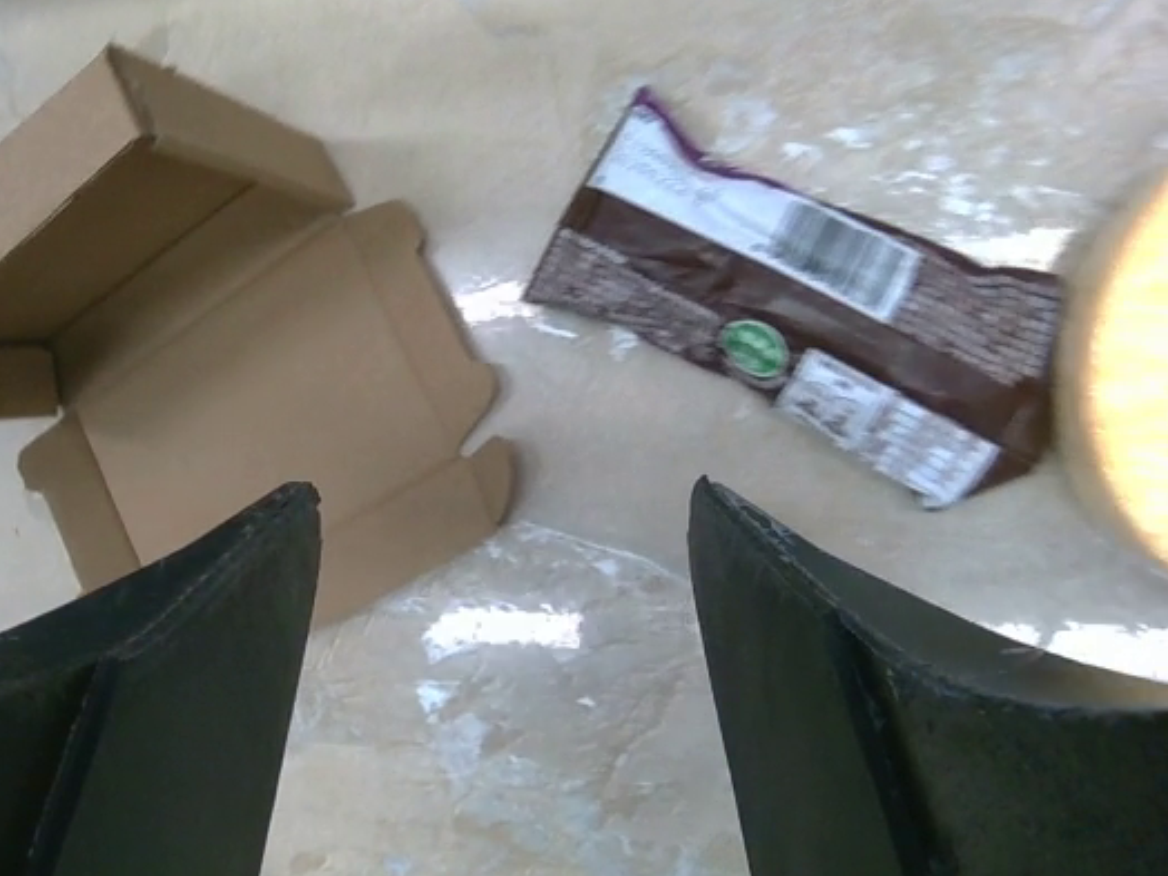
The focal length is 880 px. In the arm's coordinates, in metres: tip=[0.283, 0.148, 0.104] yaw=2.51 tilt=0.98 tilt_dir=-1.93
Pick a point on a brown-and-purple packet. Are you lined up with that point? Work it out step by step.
Brown-and-purple packet: at (888, 342)
Going straight down, the gripper lands at: (631, 477)
Offset right in the picture ≈ 0.063 m
Offset up in the picture ≈ 0.031 m
Picture right, in the arm's axes = (cos(yaw), sin(yaw)) = (cos(2.51), sin(2.51)) = (-0.807, 0.590)
Picture up, in the arm's axes = (-sin(yaw), cos(yaw)) = (-0.590, -0.807)
Move = offset right × picture right + offset up × picture up = 0.063 × (-0.807, 0.590) + 0.031 × (-0.590, -0.807) = (-0.069, 0.012) m
Goal = tip + move = (0.283, 0.148) + (-0.069, 0.012) = (0.214, 0.160) m
Length of the move = √((-0.069)² + 0.012²) = 0.070 m
Lined up (within 0.02 m)? 0.070 ≥ 0.02, so no
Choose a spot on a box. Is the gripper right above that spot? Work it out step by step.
Box: at (157, 270)
Going straight down, the gripper lands at: (631, 477)
Offset right in the picture ≈ -0.157 m
Offset up in the picture ≈ 0.064 m
Picture right, in the arm's axes = (cos(yaw), sin(yaw)) = (cos(2.51), sin(2.51)) = (-0.807, 0.590)
Picture up, in the arm's axes = (-sin(yaw), cos(yaw)) = (-0.590, -0.807)
Move = offset right × picture right + offset up × picture up = -0.157 × (-0.807, 0.590) + 0.064 × (-0.590, -0.807) = (0.089, -0.144) m
Goal = tip + move = (0.283, 0.148) + (0.089, -0.144) = (0.372, 0.004) m
Length of the move = √(0.089² + (-0.144)²) = 0.169 m
Lined up (within 0.02 m)? 0.169 ≥ 0.02, so no
